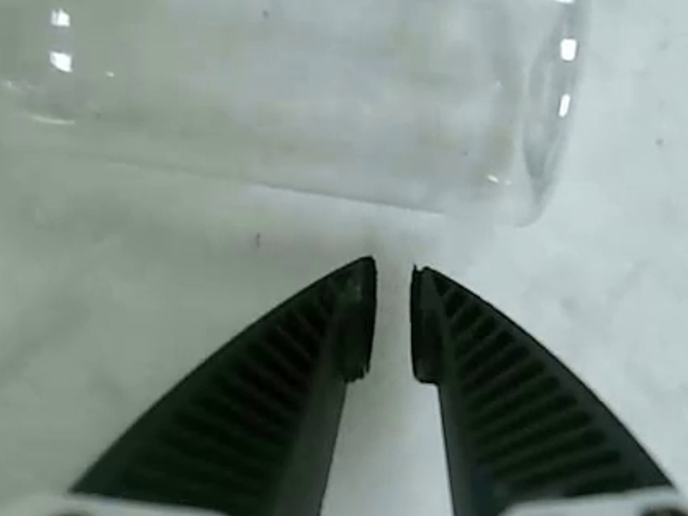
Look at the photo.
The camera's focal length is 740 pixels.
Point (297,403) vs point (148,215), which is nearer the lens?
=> point (297,403)
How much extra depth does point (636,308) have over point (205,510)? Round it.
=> 5 centimeters
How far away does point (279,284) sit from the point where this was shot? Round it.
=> 14 centimeters
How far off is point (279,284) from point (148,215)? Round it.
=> 3 centimeters
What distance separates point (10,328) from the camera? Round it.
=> 14 centimeters
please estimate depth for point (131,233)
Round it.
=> 14 centimeters
